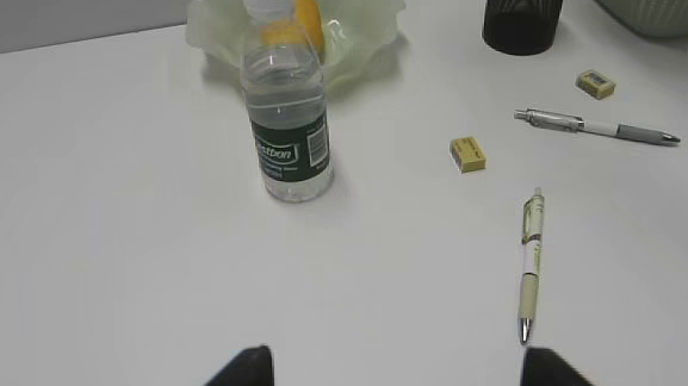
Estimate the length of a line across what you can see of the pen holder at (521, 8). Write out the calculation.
Actual span ≈ 7.2 cm
Endpoints: (487, 3), (558, 14)
Span in the image = √((558 - 487)² + (14 - 3)²) = 72 px
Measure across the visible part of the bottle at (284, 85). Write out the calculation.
Actual span ≈ 5.6 cm
Endpoints: (245, 95), (322, 77)
Span in the image = √((322 - 245)² + (95 - 77)²) = 79 px
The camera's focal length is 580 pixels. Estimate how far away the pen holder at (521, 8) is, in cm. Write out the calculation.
Depth = focal length · actual span / span in the image = 580 · 7.2 / 72 = 58.0 cm
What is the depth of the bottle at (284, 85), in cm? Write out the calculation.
Depth = focal length · actual span / span in the image = 580 · 5.6 / 79 = 41.1 cm
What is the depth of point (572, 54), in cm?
62.5
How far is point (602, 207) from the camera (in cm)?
47.3
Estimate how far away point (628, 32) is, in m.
0.65
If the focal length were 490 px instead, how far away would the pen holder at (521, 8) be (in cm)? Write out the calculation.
Depth = focal length · actual span / span in the image = 490 · 7.2 / 72 = 49.0 cm
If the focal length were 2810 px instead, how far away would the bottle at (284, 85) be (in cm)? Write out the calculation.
Depth = focal length · actual span / span in the image = 2810 · 5.6 / 79 = 199.2 cm
